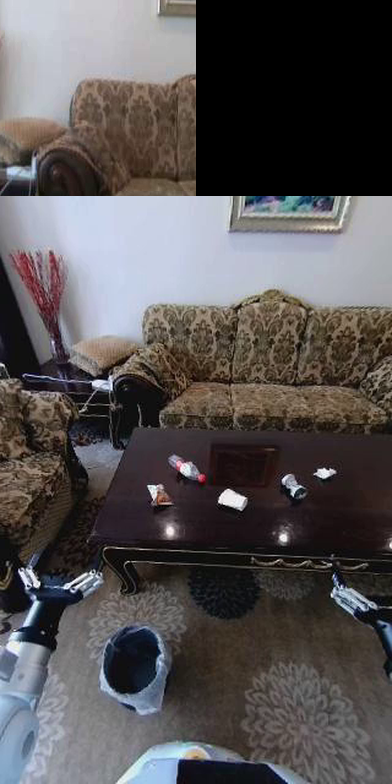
point (123, 156) camera range (meters): 2.32
nearer to lens (point (131, 136) / point (10, 37)): point (131, 136)
depth of point (155, 13) (meters): 2.69
